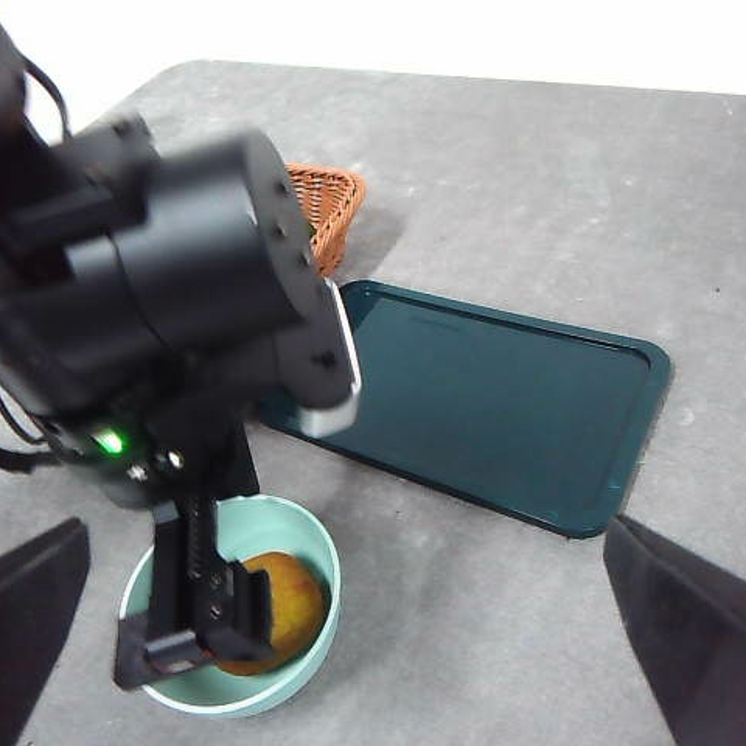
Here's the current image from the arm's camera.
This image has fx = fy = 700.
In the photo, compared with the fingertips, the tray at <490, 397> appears higher.
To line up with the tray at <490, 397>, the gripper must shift right.
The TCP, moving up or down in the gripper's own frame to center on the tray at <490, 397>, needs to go 12.1 centimetres down.
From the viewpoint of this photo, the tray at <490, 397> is 48.7 centimetres away.
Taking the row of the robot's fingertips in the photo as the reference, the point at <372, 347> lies above it.
